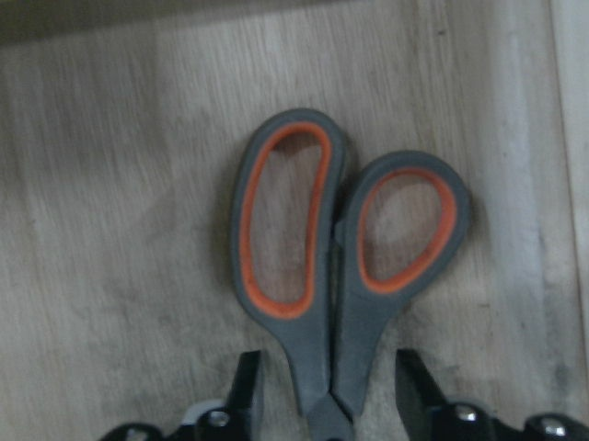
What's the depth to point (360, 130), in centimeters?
Roughly 14.4 centimeters.
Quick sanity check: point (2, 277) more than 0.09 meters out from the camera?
Yep.
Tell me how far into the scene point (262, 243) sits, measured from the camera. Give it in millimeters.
148 millimeters from the camera.
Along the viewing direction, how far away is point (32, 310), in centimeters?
Depth: 15.1 centimeters.
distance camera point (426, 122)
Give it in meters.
0.143 meters, roughly.
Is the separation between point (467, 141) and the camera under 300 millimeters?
Yep.
